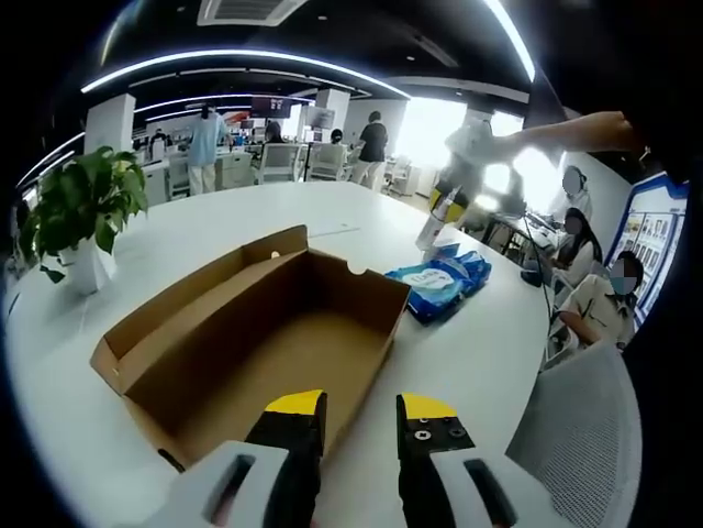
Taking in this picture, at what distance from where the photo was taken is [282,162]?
219.6 centimetres

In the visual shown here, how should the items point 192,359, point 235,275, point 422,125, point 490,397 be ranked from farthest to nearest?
point 422,125 → point 235,275 → point 490,397 → point 192,359

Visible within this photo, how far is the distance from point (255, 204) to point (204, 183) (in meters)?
2.081

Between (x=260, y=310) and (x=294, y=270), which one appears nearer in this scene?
(x=260, y=310)

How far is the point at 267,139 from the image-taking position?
2.098m

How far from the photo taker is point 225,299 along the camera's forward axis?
0.744ft

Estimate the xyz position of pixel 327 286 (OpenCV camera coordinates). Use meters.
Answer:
(-0.048, 0.001, 0.325)

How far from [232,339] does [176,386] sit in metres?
0.093

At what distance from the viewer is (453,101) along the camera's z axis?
3209 mm

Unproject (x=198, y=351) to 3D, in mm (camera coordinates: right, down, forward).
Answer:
(-173, 69, 193)

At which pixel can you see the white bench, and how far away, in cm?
[461, 363], 30.9 cm

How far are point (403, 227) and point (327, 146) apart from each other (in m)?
2.569

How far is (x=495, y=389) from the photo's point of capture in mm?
273

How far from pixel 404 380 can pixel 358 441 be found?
0.102 meters

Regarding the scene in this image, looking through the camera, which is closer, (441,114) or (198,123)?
(198,123)

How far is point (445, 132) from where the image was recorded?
3.627m

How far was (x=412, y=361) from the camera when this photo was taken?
301mm

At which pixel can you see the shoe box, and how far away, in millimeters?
(258, 336), 278 millimeters

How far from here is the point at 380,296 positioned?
0.297 meters
